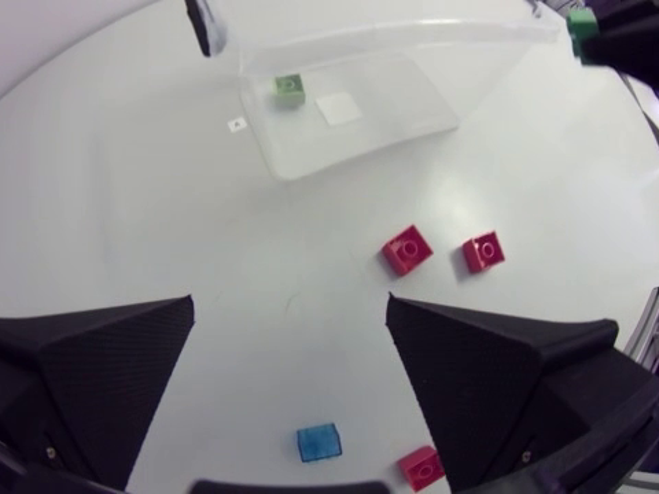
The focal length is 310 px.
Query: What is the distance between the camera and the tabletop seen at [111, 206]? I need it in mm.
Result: 262 millimeters
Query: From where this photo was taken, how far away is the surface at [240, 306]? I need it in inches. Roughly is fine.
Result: 10 inches
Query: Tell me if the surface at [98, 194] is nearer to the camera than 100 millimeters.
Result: no
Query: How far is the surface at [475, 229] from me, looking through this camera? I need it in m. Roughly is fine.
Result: 0.29 meters
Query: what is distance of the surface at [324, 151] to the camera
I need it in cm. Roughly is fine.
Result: 30 centimeters
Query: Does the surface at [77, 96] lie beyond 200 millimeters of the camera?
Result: yes
